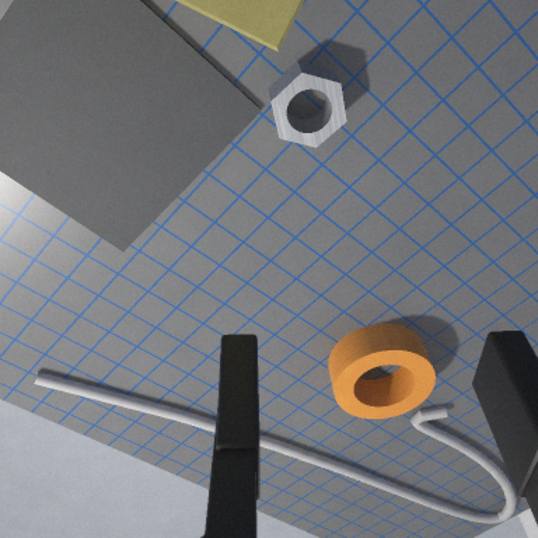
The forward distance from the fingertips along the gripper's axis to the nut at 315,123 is 113 millimetres.
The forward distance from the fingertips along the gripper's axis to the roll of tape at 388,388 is 116 millimetres.
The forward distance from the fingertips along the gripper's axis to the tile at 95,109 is 114 millimetres.
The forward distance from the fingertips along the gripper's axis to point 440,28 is 123 millimetres.
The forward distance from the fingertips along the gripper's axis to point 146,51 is 115 millimetres.
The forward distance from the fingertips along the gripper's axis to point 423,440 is 126 millimetres.
